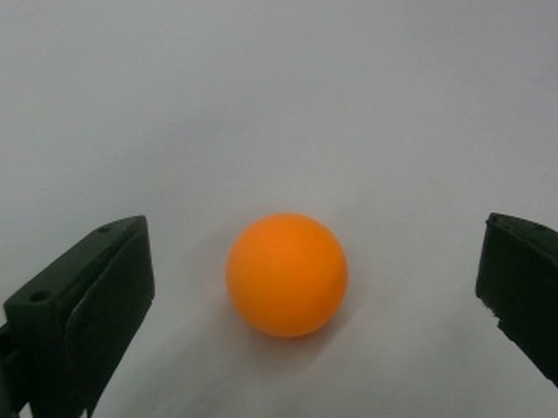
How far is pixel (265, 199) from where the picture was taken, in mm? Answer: Around 165 mm
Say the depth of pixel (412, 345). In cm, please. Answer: Around 13.9 cm
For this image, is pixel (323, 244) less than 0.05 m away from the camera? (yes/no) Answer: No
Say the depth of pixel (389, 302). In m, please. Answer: Around 0.147 m
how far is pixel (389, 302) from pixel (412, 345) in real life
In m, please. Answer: Around 0.017 m
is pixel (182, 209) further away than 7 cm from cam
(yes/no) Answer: Yes
